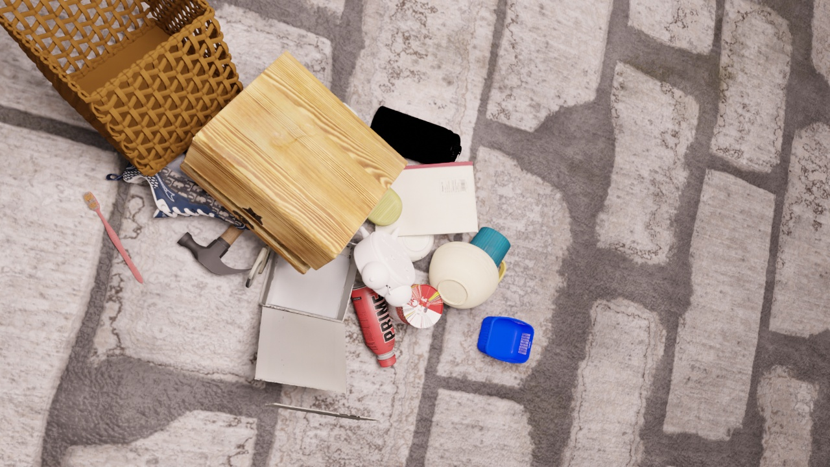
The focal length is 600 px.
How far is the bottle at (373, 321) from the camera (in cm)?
120.9
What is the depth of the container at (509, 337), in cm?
132.5
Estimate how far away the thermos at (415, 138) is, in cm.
124.5
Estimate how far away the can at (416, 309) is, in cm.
121.1
